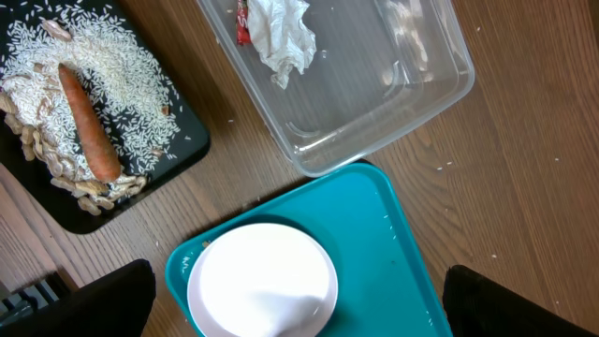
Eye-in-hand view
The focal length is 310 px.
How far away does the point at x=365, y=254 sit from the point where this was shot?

0.41 metres

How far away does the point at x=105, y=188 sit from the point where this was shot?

0.34 metres

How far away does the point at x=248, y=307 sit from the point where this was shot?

0.39 metres

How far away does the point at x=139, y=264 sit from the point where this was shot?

0.09 metres

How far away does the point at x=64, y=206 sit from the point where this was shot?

0.33 metres

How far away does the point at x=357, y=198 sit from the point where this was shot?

0.39 metres

